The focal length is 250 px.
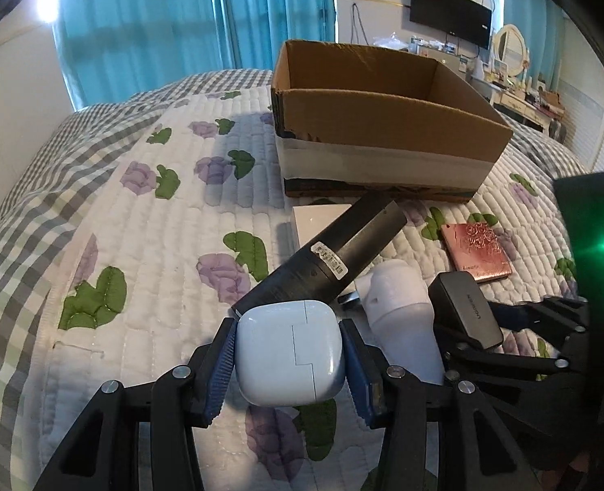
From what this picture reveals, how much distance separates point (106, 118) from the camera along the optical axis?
0.939 ft

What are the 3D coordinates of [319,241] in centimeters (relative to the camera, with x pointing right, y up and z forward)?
(1.2, 0.3, 16.4)

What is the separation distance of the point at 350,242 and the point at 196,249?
10.8 centimetres

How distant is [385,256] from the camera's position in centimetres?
20.0

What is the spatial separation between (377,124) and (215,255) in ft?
0.492

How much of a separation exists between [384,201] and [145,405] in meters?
0.194

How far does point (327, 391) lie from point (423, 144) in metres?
0.180

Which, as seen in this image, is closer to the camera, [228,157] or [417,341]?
[417,341]

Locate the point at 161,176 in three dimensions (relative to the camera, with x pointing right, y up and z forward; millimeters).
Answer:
(-122, 63, 190)

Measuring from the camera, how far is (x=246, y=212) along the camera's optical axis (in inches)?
8.22

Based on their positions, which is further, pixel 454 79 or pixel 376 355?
pixel 454 79

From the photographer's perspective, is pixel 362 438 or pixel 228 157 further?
pixel 228 157

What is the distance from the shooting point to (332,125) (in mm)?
158

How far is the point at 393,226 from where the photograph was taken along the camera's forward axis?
183 mm

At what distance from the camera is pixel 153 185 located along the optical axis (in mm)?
175

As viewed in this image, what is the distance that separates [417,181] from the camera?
203 mm

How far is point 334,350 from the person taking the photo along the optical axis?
3.70 inches

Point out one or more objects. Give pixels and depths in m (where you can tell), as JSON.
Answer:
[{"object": "quilted floral bedspread", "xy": [142, 235], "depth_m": 0.135}, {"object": "tube", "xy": [329, 255], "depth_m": 0.158}, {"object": "curtains", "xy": [199, 27]}, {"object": "white earbud case", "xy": [291, 351], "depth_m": 0.093}, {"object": "open cardboard box", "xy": [382, 117], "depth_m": 0.151}]
